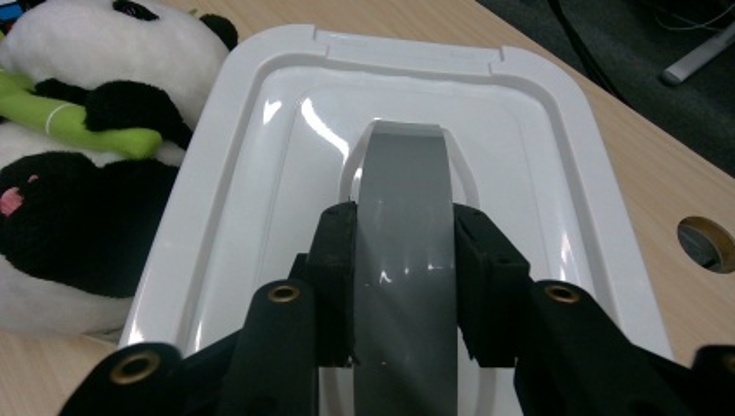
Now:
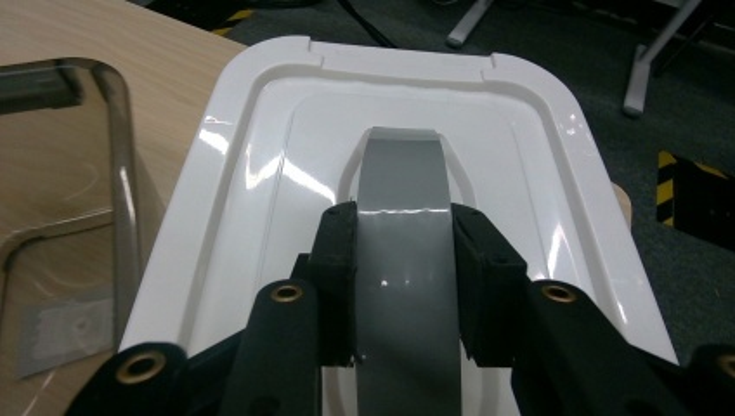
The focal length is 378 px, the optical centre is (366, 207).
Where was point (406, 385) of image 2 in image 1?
moved
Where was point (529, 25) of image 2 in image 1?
out of view
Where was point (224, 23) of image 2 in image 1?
out of view
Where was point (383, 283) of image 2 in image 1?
moved
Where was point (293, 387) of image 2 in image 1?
on the gripper
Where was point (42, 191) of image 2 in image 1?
hidden
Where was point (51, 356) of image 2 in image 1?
hidden
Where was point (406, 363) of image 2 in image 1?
moved
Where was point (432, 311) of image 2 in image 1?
moved
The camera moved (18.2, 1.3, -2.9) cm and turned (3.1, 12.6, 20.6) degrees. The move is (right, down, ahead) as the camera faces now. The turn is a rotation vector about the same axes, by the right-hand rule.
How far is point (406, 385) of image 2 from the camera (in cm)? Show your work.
Match in image 1: it moved, so can't triangulate
Depth ~ 8.6 cm
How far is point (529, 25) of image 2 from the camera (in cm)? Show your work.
Match in image 1: out of view, so can't triangulate
Depth ~ 177.3 cm
